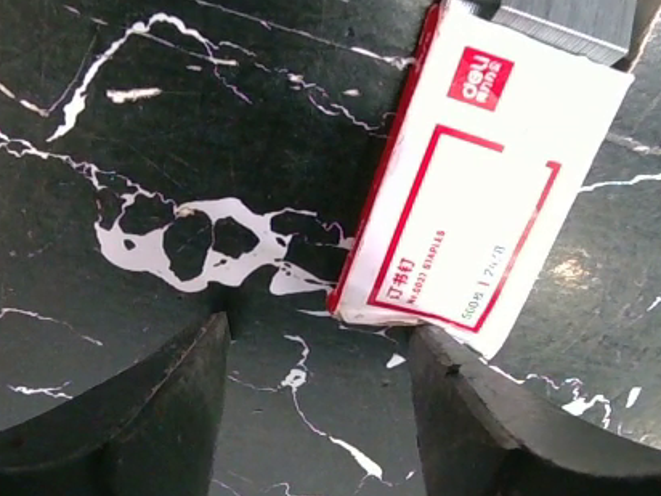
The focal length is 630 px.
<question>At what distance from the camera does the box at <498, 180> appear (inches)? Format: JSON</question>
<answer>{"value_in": 5.0}</answer>
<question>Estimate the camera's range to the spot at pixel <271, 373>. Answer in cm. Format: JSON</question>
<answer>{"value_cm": 15.8}</answer>
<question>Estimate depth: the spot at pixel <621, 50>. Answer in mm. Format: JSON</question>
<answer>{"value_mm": 115}</answer>
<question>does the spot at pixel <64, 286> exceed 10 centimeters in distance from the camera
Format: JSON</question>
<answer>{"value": true}</answer>
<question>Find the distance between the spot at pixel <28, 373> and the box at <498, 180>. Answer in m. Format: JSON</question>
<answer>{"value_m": 0.124}</answer>
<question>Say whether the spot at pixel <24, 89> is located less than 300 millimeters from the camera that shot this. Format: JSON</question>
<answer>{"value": true}</answer>
